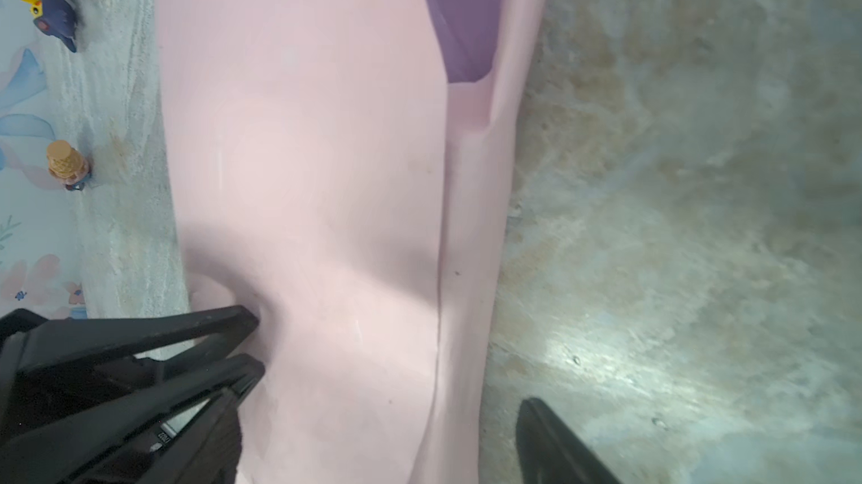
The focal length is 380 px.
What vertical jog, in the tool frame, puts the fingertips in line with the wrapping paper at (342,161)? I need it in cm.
up by 5 cm
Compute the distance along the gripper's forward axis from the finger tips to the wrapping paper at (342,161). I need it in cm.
5 cm
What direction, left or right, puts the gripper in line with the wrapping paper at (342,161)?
left
